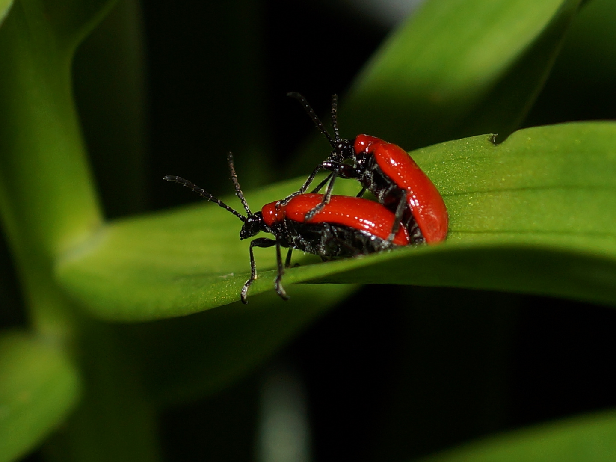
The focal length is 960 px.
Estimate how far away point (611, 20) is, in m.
0.04
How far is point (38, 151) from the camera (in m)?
0.04
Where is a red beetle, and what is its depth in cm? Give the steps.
Pixel: (315, 229)
Opposite edges: (166, 179), (408, 235)
Span in pixels = sqrt((408 - 166)^2 + (235 - 179)^2) = 248 px
True span: about 1.1 cm
Distance = focal length * true span / span in pixels = 960 * 1.1 / 248 = 4.3 cm
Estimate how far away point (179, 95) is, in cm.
5.6
